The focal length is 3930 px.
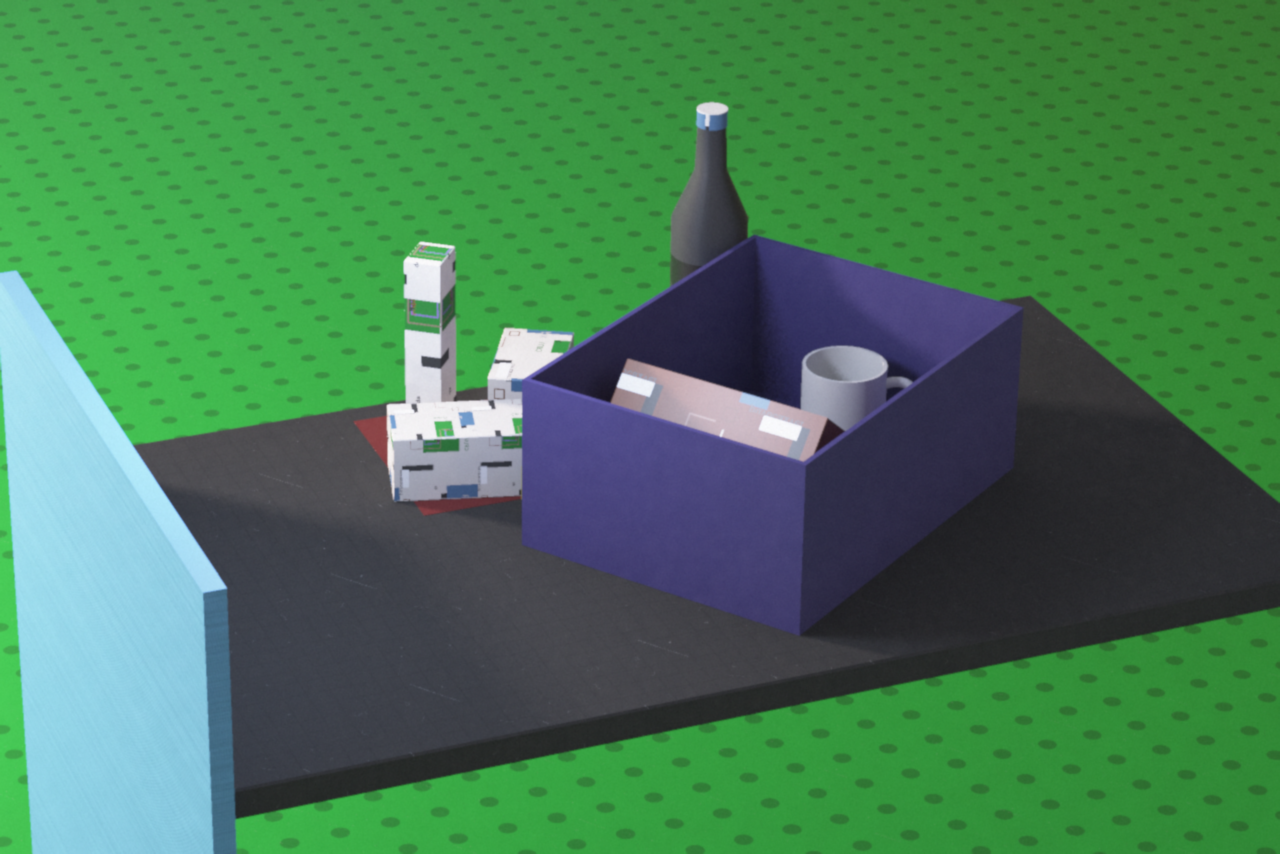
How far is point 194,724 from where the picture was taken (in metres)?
3.240

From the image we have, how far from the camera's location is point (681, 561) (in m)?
3.535

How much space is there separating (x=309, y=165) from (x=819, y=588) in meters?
2.769

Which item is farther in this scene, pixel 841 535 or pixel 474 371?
pixel 474 371

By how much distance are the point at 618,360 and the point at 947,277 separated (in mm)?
2152

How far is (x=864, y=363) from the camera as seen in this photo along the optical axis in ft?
12.460

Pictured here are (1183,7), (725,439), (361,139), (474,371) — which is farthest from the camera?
(1183,7)

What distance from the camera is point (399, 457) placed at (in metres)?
3.688

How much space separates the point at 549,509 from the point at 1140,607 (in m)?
0.545

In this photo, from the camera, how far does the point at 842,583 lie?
353.7 centimetres

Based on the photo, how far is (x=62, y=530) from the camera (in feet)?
11.794

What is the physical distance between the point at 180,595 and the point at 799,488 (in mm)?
565

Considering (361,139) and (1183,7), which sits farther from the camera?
(1183,7)

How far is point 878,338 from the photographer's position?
381.7cm

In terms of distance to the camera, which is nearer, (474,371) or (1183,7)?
(474,371)

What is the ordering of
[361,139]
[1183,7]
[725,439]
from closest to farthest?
[725,439] < [361,139] < [1183,7]

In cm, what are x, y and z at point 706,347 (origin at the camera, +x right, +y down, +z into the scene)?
(6.5, -7.8, 382.7)

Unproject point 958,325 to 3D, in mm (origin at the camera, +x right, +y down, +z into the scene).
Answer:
(305, -97, 3758)

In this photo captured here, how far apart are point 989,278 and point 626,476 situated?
2.324 m

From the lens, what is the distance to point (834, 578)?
138.62 inches

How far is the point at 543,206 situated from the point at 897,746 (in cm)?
164.2

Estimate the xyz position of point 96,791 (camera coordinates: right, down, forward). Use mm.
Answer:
(-504, 338, 3640)

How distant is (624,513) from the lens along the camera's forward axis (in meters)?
3.551
